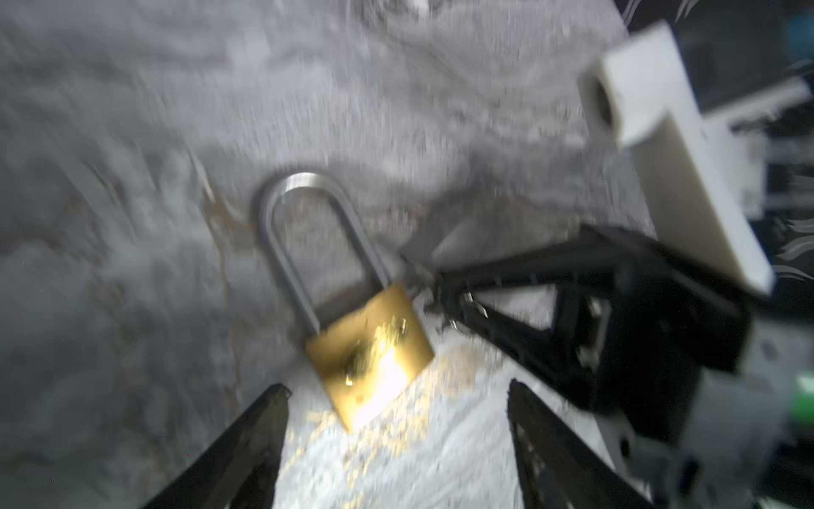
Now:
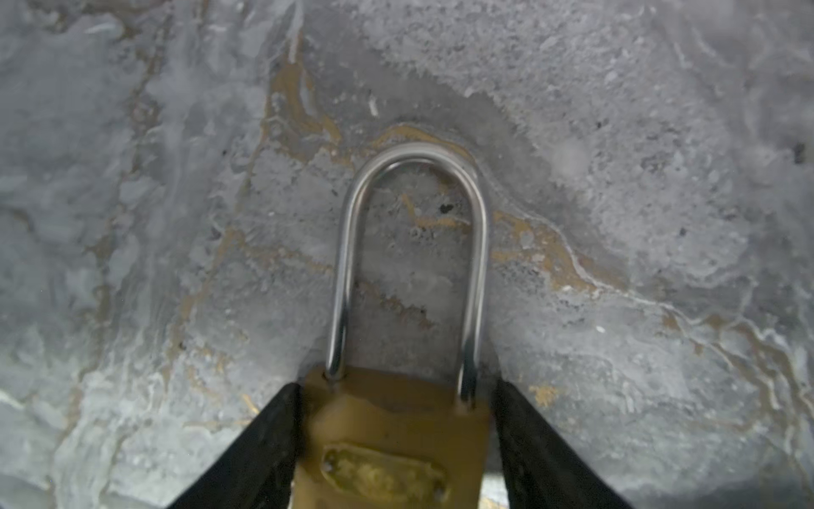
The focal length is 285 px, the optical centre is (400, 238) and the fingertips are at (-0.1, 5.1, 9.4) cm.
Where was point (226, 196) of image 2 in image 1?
[215, 305]
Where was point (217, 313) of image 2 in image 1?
[257, 383]
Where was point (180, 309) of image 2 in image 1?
[228, 404]
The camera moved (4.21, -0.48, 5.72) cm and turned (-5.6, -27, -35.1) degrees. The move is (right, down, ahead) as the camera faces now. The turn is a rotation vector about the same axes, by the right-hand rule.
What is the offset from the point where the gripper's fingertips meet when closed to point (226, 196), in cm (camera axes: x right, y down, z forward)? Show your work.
In image 1: (215, 305)
Lens distortion: small
Corrected for the turn = (215, 305) rotated by (5.6, 27, 35.1) degrees = (368, 207)
Parallax in x = 368 - 226 = 142 px
Pixels from centre = 368 - 400 = -32 px
Depth = (focal length * move right - pixels from centre * move ahead) / parallax = (285 * 4.21 - (-32) * 5.72) / 142 = (1199.85 - (-183.04)) / 142 = 1382.89 / 142 = 9.7 cm
Right of the camera = (x - centre x) * depth / focal length = (226 - 400) * 9.7 / 285 = -5.9 cm
Down from the camera = (y - centre y) * depth / focal length = (196 - 238) * 9.7 / 285 = -1.4 cm
From the fingertips = (right, down, depth) - fingertips = (-5.9, -1.4, 9.7) - (-0.1, 5.1, 9.4) = (-5.8, -6.5, 0.3) cm
Between the fingers? no
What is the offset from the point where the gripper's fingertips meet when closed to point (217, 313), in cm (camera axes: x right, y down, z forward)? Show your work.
In image 1: (257, 383)
Lens distortion: small
Corrected for the turn = (257, 383) rotated by (5.6, 27, 35.1) degrees = (358, 280)
Parallax in x = 358 - 217 = 141 px
Pixels from centre = 358 - 400 = -42 px
Depth = (focal length * move right - pixels from centre * move ahead) / parallax = (285 * 4.21 - (-42) * 5.72) / 141 = (1199.85 - (-240.24)) / 141 = 1440.09 / 141 = 10.2 cm
Right of the camera: about -6.5 cm
Down from the camera: about 2.5 cm
From the fingertips = (right, down, depth) - fingertips = (-6.5, 2.5, 10.2) - (-0.1, 5.1, 9.4) = (-6.4, -2.6, 0.8) cm
Between the fingers? no
